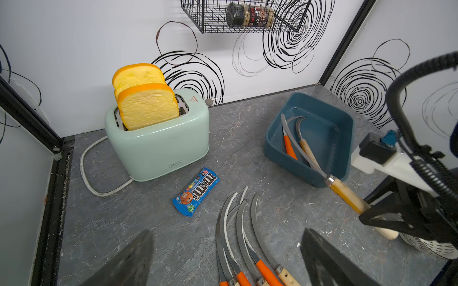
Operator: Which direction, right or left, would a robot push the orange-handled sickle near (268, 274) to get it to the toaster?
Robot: Left
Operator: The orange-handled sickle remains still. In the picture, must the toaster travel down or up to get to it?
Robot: Down
